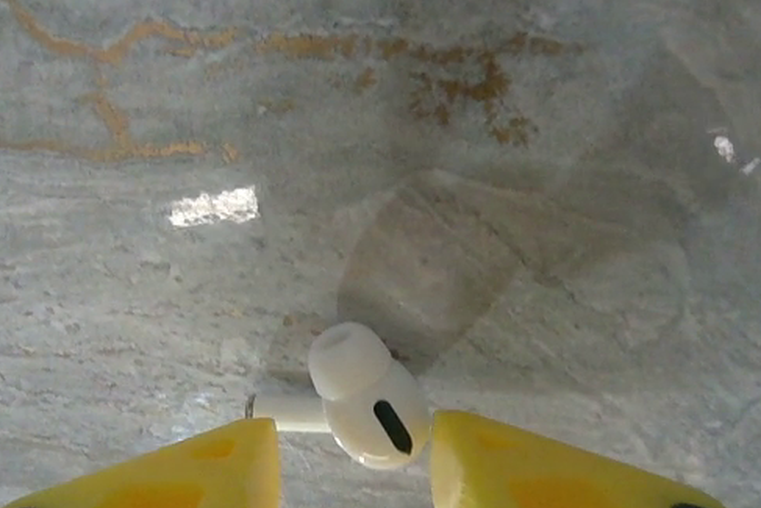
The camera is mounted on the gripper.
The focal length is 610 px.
**Question:** In the wrist camera image, what side-to-side and up-down translation aligns the tool tip with the white earbud at pixel <372, 408>, in m?
**Answer:** right 0.002 m; up 0.005 m

